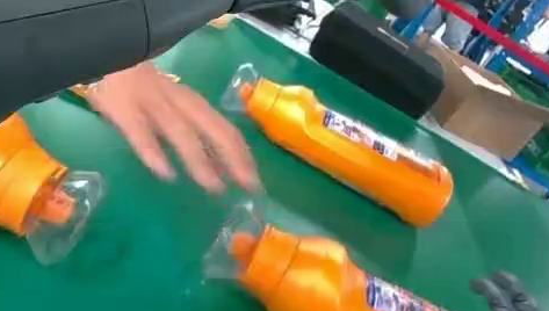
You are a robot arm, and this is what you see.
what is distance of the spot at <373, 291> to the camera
36.3 cm
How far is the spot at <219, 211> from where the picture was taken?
45.1 cm
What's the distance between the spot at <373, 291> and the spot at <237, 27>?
57.6 cm
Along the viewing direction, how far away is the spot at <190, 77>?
61.7 cm
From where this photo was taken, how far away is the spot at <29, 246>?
33.3 cm
